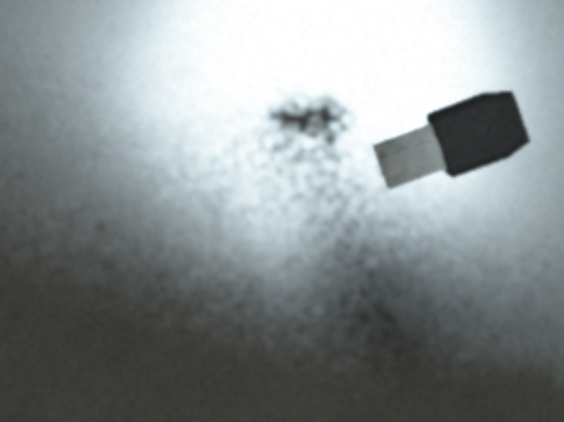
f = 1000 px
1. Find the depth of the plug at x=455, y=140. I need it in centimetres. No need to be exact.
24
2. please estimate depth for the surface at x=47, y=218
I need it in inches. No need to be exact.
10
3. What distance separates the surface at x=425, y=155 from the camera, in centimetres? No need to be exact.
24
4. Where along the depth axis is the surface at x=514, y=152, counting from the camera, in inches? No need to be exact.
10
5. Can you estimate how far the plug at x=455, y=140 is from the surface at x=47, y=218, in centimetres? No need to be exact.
11
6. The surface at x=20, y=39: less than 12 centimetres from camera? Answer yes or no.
no
